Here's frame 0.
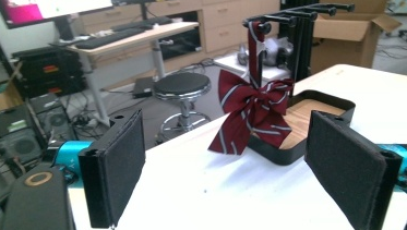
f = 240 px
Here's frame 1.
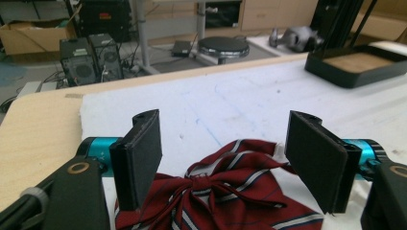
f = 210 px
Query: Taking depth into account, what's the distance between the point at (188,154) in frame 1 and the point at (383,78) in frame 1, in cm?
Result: I'd say 39.3 cm.
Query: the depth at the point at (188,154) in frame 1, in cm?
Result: Looks like 21.0 cm.
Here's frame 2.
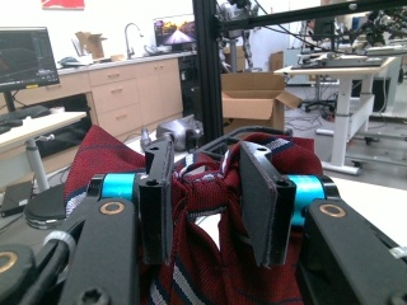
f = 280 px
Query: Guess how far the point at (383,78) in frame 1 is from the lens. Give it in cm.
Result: Looks like 37.4 cm.
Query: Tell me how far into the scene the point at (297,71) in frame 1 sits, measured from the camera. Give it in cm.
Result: That's 39.8 cm.
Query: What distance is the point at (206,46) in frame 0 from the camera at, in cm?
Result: Maybe 295.1 cm.
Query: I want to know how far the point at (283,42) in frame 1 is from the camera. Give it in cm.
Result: I'd say 247.2 cm.
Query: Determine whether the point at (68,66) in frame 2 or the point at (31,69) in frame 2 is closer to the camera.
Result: The point at (31,69) in frame 2, I think.
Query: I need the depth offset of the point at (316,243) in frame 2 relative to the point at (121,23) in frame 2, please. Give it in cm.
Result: About -303.1 cm.
